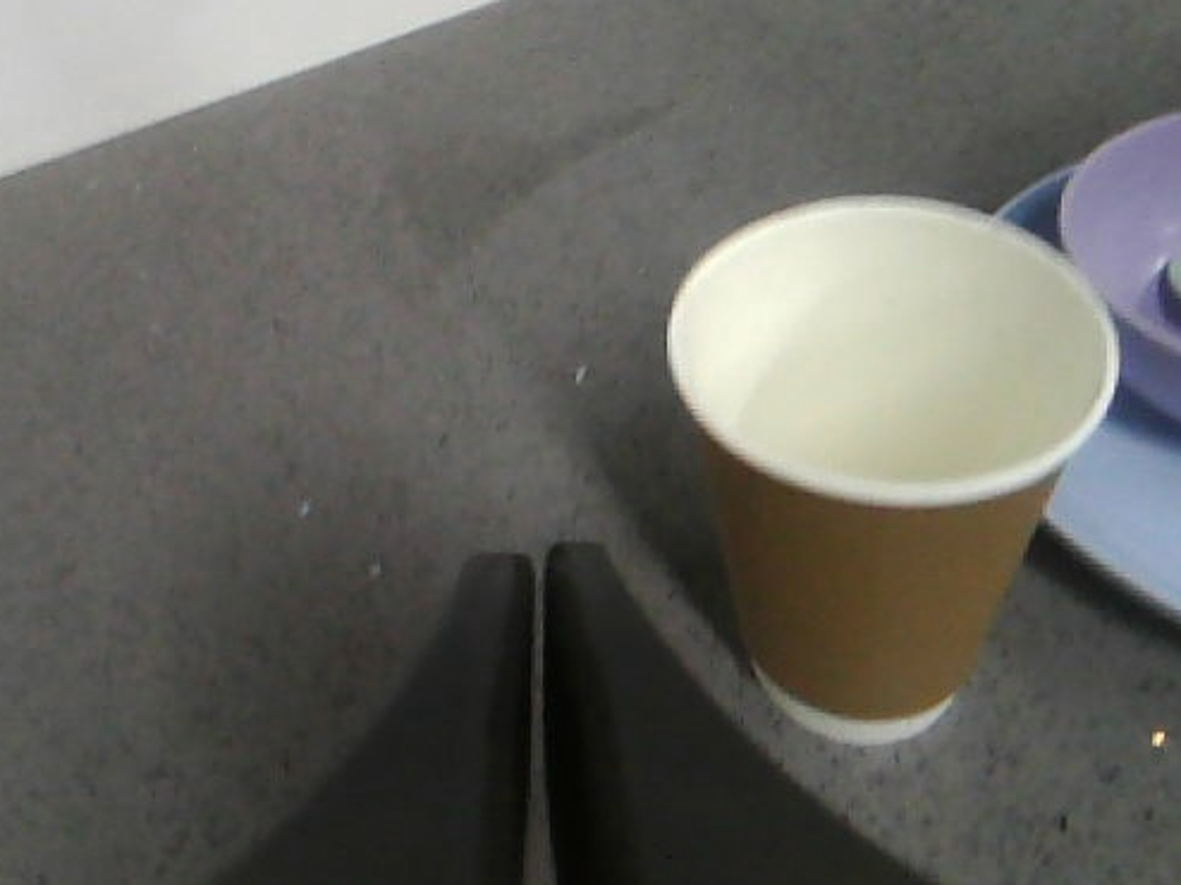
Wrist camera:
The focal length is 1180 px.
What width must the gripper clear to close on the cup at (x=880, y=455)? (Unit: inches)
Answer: 3.2 in
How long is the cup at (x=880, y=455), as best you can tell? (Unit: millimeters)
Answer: 118 mm
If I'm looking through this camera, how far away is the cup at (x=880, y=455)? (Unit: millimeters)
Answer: 294 mm
